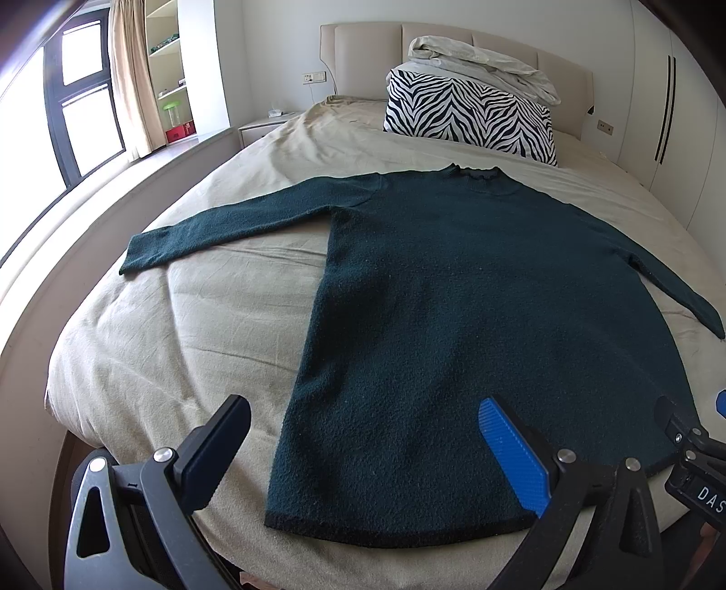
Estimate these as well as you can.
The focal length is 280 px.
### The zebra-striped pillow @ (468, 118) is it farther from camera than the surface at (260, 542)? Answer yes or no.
yes

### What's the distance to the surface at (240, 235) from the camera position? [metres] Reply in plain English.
Approximately 0.307 meters.

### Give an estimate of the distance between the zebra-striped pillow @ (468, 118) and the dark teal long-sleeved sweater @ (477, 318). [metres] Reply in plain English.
Best guess: 0.730 meters.

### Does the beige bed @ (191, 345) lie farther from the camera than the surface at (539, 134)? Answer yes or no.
no

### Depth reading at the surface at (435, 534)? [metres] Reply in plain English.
About 0.114 meters from the camera.

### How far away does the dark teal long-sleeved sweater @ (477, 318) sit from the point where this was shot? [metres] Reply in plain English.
0.218 meters from the camera.

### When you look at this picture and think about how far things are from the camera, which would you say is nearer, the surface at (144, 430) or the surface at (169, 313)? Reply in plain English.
Going with the surface at (144, 430).

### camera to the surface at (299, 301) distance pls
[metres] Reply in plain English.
I'd estimate 0.239 meters.

